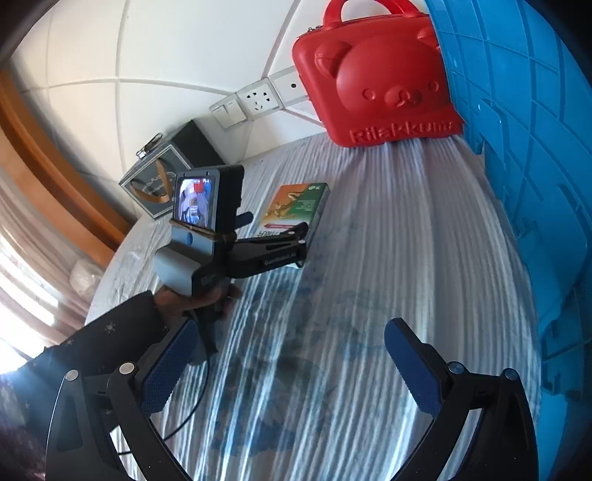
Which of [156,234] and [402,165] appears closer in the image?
[402,165]

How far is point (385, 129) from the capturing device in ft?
1.032

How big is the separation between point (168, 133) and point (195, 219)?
49.1 cm

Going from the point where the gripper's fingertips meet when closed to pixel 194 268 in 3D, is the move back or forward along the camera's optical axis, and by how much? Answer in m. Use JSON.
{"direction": "forward", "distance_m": 0.043}

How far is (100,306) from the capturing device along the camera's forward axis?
523 mm

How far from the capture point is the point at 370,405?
0.535ft

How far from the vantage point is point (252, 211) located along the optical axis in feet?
1.333

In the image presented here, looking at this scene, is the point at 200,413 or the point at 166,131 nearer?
the point at 200,413

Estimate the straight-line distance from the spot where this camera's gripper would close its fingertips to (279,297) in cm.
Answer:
14.8

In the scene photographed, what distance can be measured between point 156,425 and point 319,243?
37.4 centimetres

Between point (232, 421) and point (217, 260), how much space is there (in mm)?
186

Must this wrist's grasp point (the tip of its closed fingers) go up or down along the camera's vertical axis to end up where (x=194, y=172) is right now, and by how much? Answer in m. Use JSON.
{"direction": "up", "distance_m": 0.112}

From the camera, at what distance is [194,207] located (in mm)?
191

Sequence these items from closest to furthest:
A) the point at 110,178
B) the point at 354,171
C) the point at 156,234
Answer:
the point at 354,171 < the point at 156,234 < the point at 110,178

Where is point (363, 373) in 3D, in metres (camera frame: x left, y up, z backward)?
(-0.067, -0.113, -0.185)

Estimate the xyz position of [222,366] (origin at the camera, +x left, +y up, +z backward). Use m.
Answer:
(0.086, -0.142, -0.250)

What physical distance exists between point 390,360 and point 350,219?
0.186m

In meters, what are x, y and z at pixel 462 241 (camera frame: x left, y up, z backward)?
(-0.195, 0.012, -0.207)

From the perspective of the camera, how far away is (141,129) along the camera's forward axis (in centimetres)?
48.8

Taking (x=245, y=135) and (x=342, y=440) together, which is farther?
(x=245, y=135)

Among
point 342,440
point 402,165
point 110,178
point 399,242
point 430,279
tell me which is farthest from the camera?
point 110,178

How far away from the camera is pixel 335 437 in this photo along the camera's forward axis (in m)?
0.156

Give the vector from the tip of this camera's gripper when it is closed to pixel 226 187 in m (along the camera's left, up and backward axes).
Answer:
(0.055, 0.090, -0.048)

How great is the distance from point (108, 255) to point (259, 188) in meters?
0.883

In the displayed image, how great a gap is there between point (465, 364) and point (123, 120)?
2.862ft

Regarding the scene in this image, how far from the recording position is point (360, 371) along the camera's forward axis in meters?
0.187

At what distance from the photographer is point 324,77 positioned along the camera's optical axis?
26.6 cm
